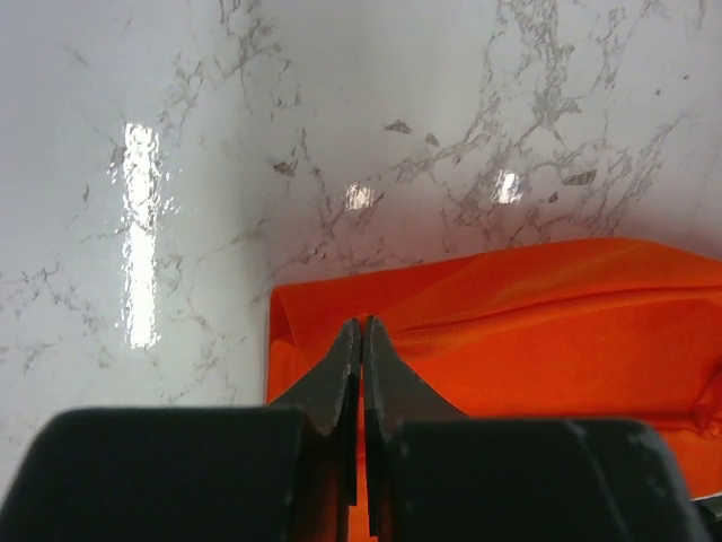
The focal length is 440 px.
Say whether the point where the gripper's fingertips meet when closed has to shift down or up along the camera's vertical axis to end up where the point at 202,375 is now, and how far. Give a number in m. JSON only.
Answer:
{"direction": "down", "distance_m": 0.037}

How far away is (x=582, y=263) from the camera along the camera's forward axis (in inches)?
10.75

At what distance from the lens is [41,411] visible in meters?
0.216

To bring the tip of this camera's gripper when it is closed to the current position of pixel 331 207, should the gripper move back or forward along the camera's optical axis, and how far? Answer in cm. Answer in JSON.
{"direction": "forward", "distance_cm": 7.9}

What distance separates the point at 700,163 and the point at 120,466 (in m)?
0.377

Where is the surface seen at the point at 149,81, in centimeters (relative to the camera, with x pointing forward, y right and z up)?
(18.6, -9.2, 8.1)

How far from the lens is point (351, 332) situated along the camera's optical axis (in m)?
0.124

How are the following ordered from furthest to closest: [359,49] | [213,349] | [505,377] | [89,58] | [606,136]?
[505,377], [606,136], [213,349], [359,49], [89,58]

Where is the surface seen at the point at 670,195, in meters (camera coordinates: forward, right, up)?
(0.302, 0.210, 0.053)

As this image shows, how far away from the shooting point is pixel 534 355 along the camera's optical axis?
30.6 centimetres

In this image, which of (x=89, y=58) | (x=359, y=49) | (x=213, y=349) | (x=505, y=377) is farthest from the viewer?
(x=505, y=377)

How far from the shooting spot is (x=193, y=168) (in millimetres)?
202

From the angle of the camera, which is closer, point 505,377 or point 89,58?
point 89,58

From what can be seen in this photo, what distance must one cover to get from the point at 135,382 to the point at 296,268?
10.1cm

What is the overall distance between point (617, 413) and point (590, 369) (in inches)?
2.44

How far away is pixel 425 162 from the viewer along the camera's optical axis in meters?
0.237

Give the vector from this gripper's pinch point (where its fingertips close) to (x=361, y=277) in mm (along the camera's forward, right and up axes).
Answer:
(96, -1, 16)

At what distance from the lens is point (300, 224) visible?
0.744 ft

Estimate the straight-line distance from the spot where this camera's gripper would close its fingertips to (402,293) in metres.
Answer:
0.101

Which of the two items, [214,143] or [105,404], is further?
[105,404]

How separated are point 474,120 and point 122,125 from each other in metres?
0.172

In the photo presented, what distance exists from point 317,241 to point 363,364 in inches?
5.39

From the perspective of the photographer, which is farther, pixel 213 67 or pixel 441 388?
pixel 441 388

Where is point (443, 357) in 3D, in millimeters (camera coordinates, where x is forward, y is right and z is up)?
(281, 49, -54)

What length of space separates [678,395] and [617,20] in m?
0.307

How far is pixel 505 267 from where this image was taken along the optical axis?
0.265 meters

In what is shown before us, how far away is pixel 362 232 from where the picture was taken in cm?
23.9
